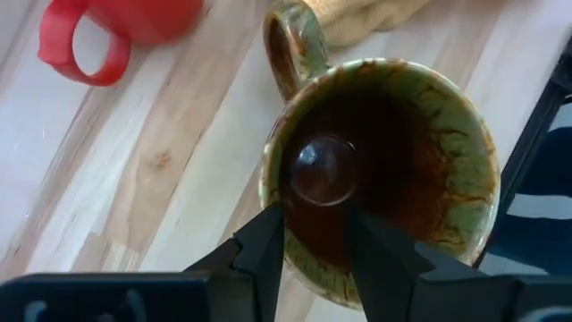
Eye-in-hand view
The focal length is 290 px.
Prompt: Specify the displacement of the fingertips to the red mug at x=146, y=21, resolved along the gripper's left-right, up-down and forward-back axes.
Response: 100 millimeters left, 78 millimeters up and 104 millimeters forward

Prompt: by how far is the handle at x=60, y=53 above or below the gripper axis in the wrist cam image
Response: 59 millimeters up

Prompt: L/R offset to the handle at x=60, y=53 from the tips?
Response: 122 millimeters left

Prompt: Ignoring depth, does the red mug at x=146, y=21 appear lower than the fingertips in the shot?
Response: no

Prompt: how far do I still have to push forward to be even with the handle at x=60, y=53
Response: around 53 millimeters

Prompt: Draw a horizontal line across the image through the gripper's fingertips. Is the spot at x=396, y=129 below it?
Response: no

